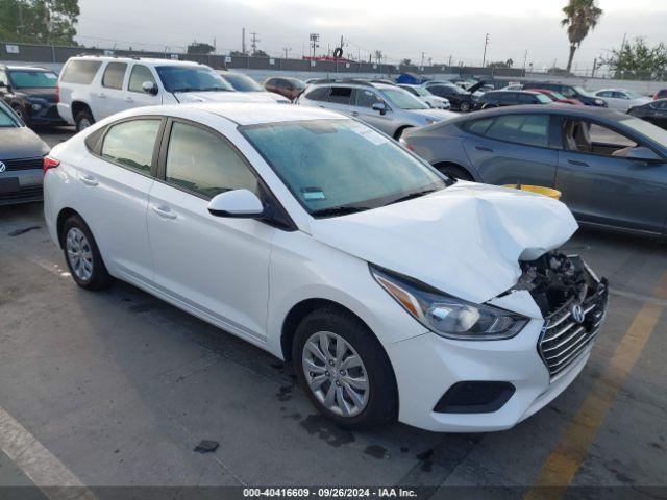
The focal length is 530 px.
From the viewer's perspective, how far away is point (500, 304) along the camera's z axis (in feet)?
8.20

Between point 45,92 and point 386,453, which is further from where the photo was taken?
point 45,92

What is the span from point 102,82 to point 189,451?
423 inches

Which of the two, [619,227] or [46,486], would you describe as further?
[619,227]

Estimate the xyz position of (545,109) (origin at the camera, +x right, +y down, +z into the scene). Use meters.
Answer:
(2.54, -1.68, 6.40)

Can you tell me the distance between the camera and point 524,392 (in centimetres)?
255

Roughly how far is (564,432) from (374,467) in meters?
1.10

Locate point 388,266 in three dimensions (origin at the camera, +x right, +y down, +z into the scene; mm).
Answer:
(263, 78, 2574)

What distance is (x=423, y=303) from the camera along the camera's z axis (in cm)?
248

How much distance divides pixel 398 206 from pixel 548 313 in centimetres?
102

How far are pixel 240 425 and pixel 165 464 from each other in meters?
0.45

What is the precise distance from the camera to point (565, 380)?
111 inches

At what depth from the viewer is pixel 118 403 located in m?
3.12

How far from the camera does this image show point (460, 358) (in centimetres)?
243

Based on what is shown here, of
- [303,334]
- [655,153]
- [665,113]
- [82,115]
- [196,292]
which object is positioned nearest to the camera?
[303,334]

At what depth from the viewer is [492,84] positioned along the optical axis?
40.7m

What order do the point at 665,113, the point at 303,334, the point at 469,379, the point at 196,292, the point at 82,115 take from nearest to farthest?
the point at 469,379, the point at 303,334, the point at 196,292, the point at 82,115, the point at 665,113

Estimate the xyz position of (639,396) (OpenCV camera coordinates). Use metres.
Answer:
(1.87, 0.90, 3.27)

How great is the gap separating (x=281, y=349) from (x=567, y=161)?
4547mm

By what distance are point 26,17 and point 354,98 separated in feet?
241

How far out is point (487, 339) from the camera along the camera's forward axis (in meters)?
2.45

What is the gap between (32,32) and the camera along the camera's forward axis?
6888cm

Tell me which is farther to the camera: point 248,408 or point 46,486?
point 248,408
